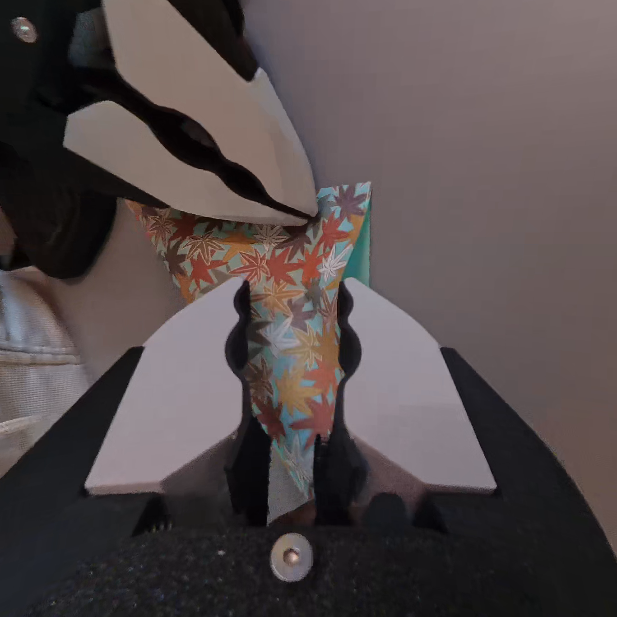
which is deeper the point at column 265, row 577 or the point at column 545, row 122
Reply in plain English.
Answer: Of the point at column 265, row 577 and the point at column 545, row 122, the more distant from the viewpoint is the point at column 545, row 122.
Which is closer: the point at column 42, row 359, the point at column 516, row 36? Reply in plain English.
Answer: Comparing how far the point at column 42, row 359 and the point at column 516, row 36 are from the camera, the nearer is the point at column 516, row 36.
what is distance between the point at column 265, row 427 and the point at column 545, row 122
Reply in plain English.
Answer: The distance of the point at column 265, row 427 from the point at column 545, row 122 is about 14.9 cm.
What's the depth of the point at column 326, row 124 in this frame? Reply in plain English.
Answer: The picture puts the point at column 326, row 124 at a depth of 14.8 cm.
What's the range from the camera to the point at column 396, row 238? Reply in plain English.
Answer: The range from the camera to the point at column 396, row 238 is 14.3 cm.
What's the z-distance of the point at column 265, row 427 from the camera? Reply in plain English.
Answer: Looking through the camera, the point at column 265, row 427 is about 15.9 cm away.
